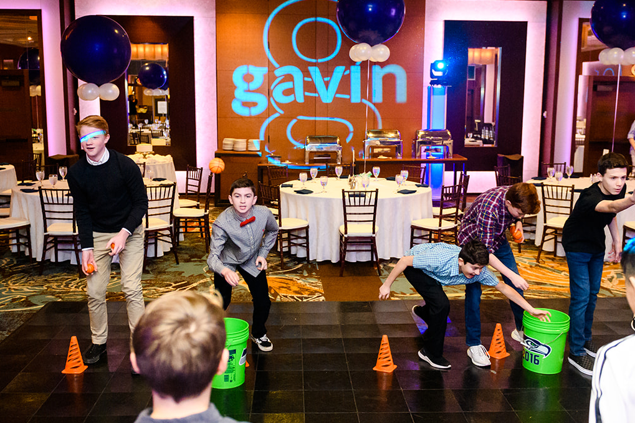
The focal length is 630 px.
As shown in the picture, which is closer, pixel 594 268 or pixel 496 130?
pixel 594 268

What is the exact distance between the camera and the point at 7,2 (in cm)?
1165

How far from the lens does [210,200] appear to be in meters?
11.8

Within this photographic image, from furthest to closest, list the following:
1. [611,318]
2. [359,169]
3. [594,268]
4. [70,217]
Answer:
[359,169] > [70,217] > [611,318] > [594,268]

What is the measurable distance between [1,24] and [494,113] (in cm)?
1235

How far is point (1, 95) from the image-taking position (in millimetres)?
13287

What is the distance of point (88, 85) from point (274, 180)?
290 cm

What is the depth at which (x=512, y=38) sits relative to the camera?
491 inches

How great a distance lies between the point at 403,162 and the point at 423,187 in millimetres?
2138

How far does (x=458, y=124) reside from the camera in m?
12.8

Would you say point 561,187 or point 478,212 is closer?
point 478,212

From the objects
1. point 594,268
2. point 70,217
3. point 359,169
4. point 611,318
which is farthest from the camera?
point 359,169

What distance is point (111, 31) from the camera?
7029 mm

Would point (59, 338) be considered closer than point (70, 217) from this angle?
Yes

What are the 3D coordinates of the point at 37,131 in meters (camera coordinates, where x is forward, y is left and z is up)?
(17.08, 7.59, 2.18)

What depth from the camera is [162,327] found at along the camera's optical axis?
1.24 meters

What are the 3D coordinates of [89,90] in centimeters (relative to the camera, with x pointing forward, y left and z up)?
(748, 271, 144)

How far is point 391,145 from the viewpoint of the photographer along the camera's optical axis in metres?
11.4

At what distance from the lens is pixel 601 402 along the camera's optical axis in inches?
59.4

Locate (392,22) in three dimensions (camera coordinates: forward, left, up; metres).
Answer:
(7.47, -0.90, 2.26)

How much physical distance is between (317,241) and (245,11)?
5.96m

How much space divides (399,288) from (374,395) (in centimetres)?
249

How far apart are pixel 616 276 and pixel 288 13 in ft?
24.5
